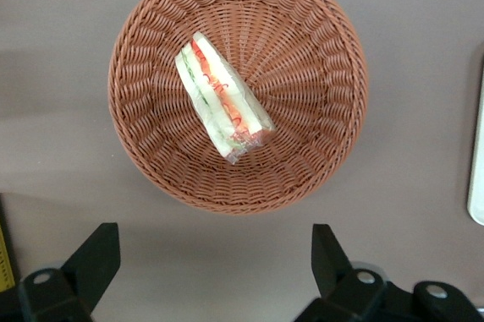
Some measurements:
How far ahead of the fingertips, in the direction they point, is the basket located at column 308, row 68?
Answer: About 25.3 centimetres.
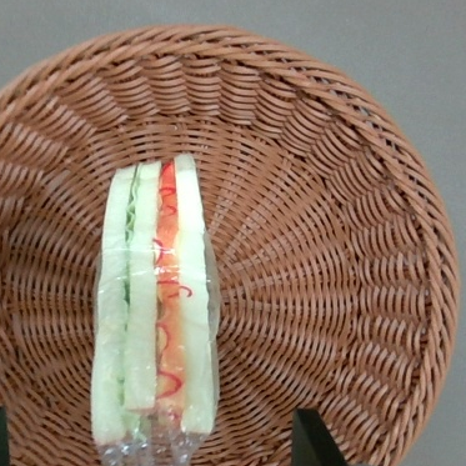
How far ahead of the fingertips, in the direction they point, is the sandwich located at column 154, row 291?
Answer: About 5.6 centimetres.
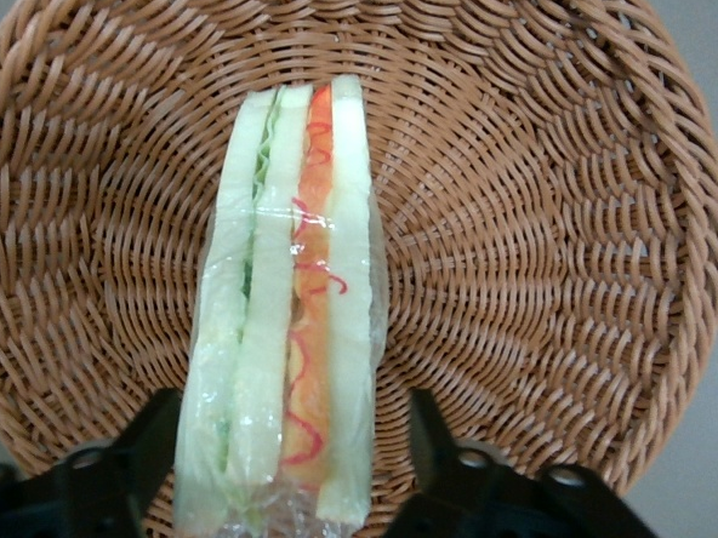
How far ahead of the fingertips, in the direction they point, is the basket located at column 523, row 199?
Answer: About 5.4 centimetres.
